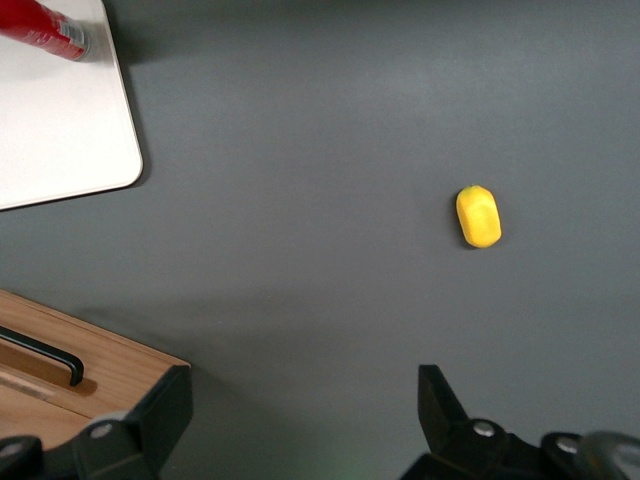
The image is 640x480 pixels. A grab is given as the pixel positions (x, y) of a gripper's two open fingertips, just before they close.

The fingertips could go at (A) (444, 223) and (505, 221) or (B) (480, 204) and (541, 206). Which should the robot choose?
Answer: A

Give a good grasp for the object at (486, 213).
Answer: [[449, 223], [498, 204]]

